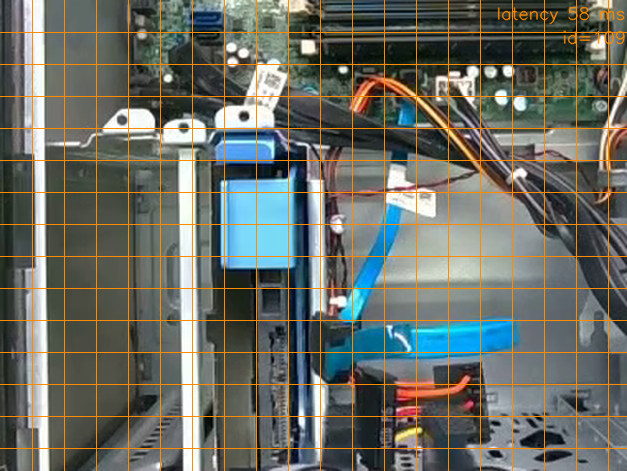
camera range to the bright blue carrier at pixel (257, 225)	191 mm
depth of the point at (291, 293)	200 mm
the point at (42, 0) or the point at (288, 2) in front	the point at (42, 0)
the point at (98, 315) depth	288 mm
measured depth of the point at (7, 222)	180 mm
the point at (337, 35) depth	311 mm
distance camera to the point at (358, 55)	317 mm
